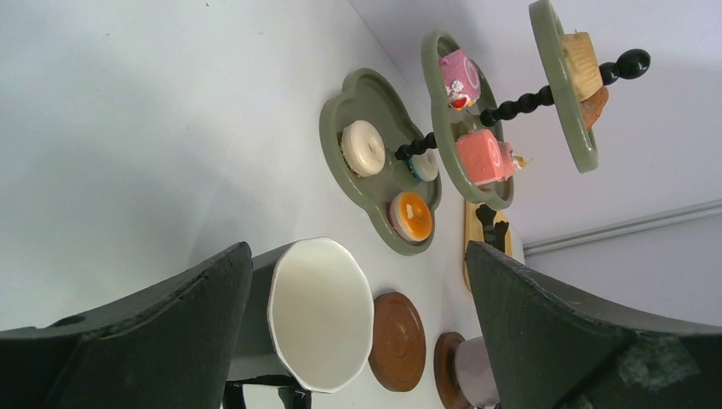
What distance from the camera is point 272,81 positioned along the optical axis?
15.61 inches

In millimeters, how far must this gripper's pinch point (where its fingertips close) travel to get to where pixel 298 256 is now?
76

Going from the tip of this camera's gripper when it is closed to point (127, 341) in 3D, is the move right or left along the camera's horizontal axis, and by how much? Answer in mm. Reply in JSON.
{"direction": "left", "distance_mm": 43}

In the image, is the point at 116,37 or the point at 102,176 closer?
the point at 102,176

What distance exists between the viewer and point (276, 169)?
1.188ft

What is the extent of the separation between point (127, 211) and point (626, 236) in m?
1.069

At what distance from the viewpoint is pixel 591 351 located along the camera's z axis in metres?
0.069

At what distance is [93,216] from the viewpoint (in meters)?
0.226

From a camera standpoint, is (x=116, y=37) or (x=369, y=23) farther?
(x=369, y=23)

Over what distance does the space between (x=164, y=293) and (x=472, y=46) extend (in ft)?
2.206

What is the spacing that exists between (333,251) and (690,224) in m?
0.998

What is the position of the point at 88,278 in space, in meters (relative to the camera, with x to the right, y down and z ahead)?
(-0.163, 0.043, 0.215)

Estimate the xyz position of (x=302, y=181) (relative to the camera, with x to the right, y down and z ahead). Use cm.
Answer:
(-6.4, -2.6, 38.8)

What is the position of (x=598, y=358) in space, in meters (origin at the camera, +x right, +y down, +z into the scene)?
(0.043, 0.028, 0.067)

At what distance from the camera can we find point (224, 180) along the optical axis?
0.310m

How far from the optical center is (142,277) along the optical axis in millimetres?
238

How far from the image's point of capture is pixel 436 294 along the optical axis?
21.52 inches

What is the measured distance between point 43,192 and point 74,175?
20 mm

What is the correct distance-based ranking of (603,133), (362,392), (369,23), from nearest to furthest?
(362,392) → (369,23) → (603,133)

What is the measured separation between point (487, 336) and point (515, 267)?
0.031 meters

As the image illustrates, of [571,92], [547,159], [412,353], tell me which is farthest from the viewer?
[547,159]

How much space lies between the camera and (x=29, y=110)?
0.216 m

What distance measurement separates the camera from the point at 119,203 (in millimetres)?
240

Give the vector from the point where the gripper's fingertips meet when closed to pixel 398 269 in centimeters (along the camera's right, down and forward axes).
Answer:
(4.9, 6.7, 33.6)

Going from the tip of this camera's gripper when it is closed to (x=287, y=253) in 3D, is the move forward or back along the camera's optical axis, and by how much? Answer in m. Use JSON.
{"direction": "forward", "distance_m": 0.048}

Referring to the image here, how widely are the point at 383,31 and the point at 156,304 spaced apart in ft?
2.156

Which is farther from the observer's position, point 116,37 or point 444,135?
point 444,135
